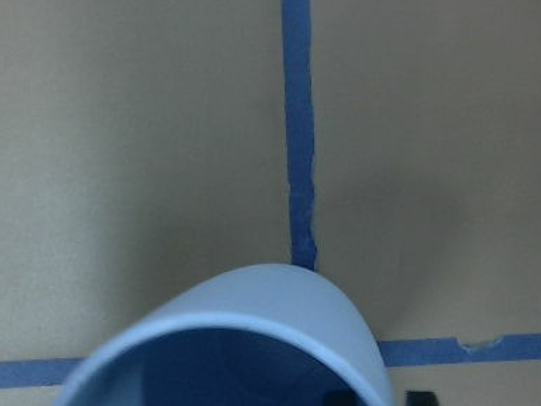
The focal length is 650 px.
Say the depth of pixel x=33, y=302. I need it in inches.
9.4
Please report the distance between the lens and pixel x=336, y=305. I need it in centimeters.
19.3
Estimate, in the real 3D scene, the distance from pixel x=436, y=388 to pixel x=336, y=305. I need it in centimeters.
6.8
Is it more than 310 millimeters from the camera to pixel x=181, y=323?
No
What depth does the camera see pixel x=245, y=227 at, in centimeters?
23.0
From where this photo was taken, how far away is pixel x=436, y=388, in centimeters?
23.3
